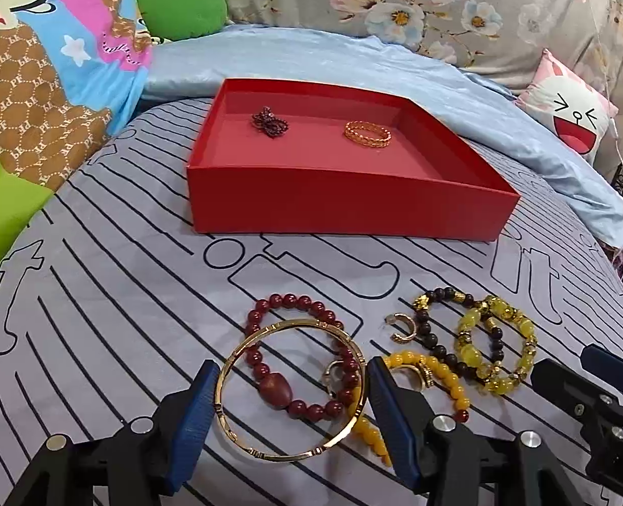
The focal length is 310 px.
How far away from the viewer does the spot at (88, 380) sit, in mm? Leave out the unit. 112
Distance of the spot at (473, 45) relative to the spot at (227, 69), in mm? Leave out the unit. 1067
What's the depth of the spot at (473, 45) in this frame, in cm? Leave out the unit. 90.2
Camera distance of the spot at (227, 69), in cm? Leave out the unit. 39.7
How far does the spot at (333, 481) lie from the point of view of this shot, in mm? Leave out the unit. 103
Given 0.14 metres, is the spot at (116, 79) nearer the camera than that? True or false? false
